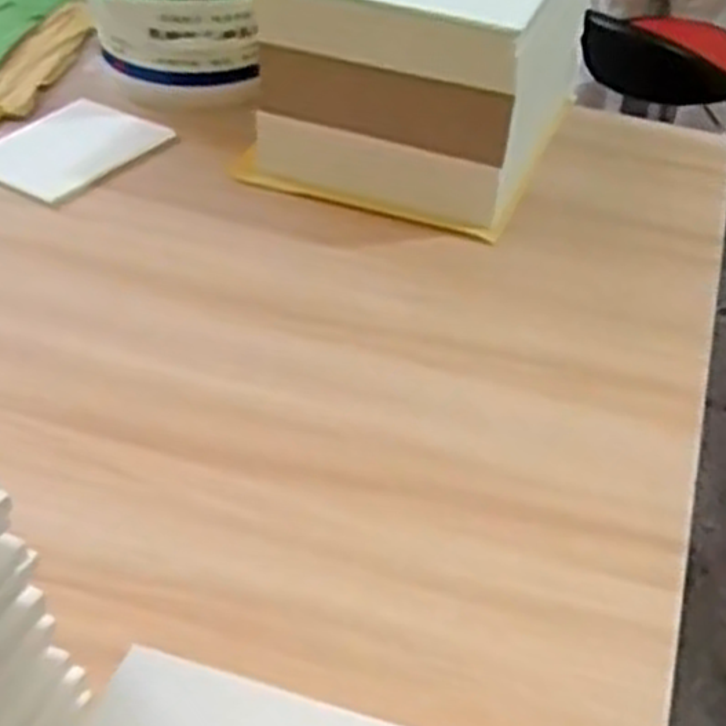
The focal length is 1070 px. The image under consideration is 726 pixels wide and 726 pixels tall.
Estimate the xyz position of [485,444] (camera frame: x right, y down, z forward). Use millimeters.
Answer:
(100, 66, 870)

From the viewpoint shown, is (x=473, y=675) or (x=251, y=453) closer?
(x=473, y=675)

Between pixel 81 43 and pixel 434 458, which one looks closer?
pixel 434 458

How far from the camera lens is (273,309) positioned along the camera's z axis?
1.01 metres

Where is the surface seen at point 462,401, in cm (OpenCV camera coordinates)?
(8.5, 3.3, 91.3)

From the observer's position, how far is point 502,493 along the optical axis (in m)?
0.82

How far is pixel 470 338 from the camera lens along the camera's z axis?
3.228 ft

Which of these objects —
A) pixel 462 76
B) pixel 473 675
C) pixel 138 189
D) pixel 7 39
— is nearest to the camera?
pixel 473 675

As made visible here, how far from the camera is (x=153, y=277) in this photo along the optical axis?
1.03 metres

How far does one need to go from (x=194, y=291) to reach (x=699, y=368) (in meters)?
0.47

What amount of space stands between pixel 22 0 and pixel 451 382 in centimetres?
89.1

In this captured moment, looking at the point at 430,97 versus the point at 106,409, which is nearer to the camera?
the point at 106,409

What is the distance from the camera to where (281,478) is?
2.790 feet

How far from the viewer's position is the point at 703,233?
109.7cm

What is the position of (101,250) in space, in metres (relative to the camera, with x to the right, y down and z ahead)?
(-0.252, -0.109, 1.052)

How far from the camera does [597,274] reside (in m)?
1.03

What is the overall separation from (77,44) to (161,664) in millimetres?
1089

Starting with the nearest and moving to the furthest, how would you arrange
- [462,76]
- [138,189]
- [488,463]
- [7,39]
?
1. [488,463]
2. [462,76]
3. [138,189]
4. [7,39]

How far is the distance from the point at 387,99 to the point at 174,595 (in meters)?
0.55

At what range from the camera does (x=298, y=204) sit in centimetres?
111.5

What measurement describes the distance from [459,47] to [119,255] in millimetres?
381

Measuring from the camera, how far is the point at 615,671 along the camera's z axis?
0.68 m

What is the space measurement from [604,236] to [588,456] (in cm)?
32.1
